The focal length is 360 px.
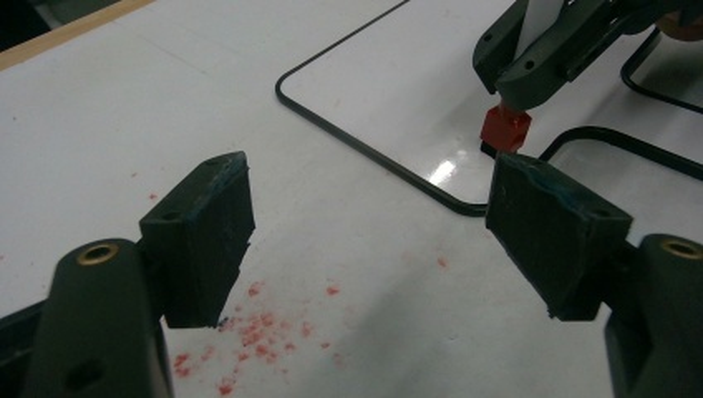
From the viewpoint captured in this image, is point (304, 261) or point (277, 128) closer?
point (304, 261)

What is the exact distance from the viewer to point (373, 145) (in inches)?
7.36

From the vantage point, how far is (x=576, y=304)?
7.6 cm

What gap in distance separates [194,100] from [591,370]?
248 mm

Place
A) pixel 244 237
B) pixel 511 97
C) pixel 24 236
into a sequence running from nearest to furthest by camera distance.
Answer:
pixel 244 237, pixel 511 97, pixel 24 236

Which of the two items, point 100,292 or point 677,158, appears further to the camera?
point 677,158

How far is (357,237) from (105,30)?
321 millimetres

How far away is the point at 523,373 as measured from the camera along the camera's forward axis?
0.119 m

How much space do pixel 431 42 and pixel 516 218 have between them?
186 millimetres

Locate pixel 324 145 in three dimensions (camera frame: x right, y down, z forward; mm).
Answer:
(-15, -29, 194)

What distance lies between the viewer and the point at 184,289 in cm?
7.7

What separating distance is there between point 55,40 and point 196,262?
372mm

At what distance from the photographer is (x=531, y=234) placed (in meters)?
0.087

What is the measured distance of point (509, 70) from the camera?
128 millimetres

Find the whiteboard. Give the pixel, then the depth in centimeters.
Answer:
[390,85], 21.7 centimeters

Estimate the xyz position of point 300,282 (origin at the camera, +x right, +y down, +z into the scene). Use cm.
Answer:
(-2.1, 3.4, 14.7)

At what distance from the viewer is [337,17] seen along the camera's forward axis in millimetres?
283

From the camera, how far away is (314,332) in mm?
134
